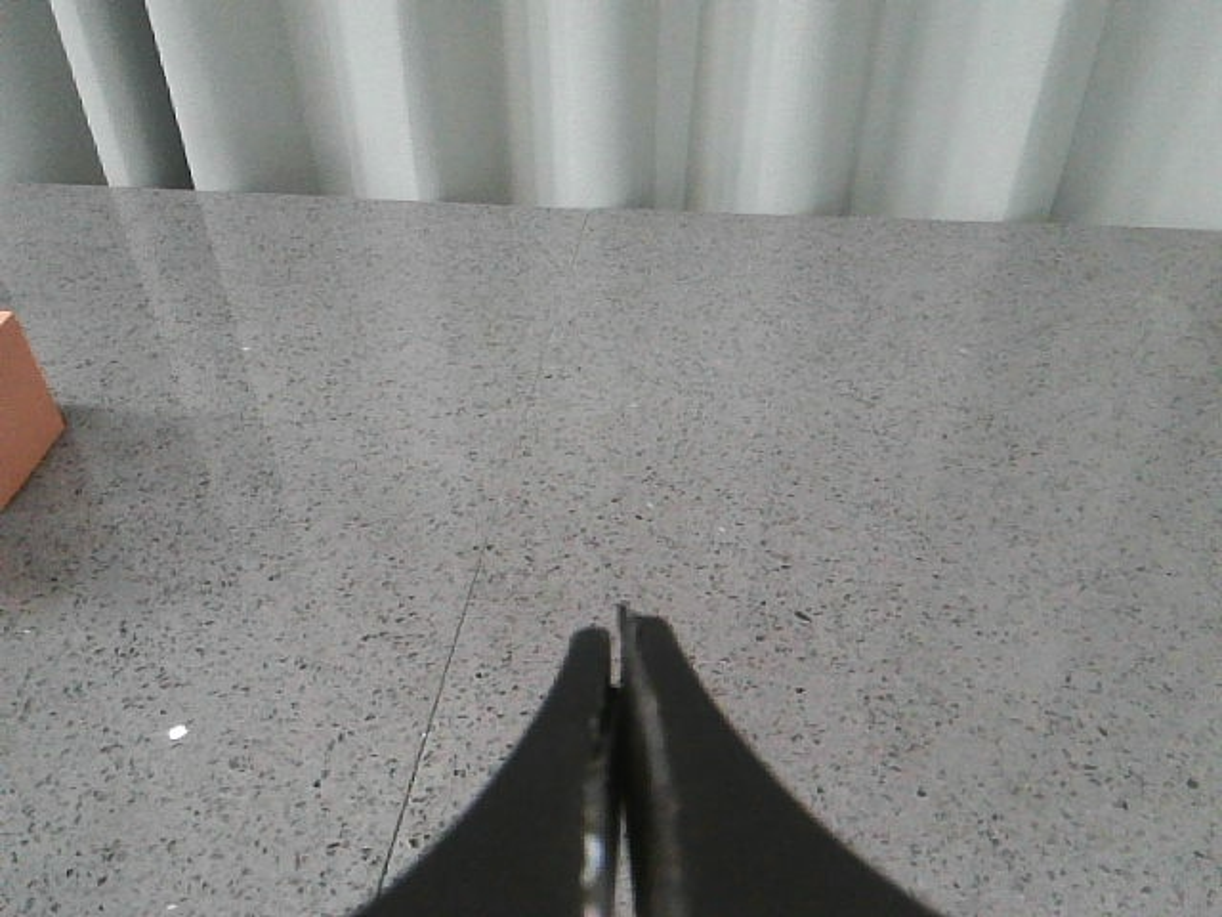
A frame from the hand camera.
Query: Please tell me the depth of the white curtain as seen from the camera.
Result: about 61.7 centimeters
